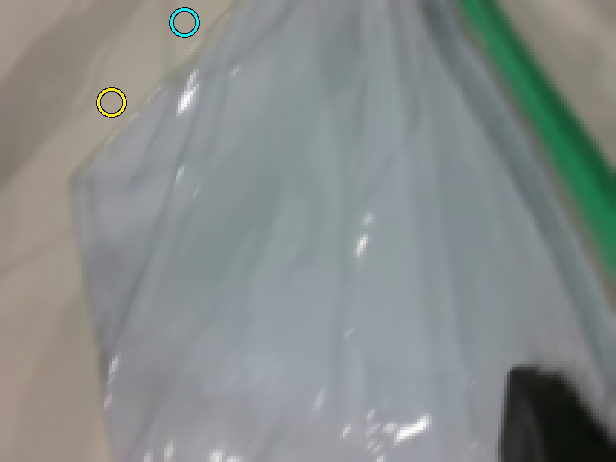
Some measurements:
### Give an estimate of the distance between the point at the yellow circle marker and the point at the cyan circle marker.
63 millimetres.

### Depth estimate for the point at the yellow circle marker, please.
374 millimetres.

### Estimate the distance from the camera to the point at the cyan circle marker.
358 millimetres.

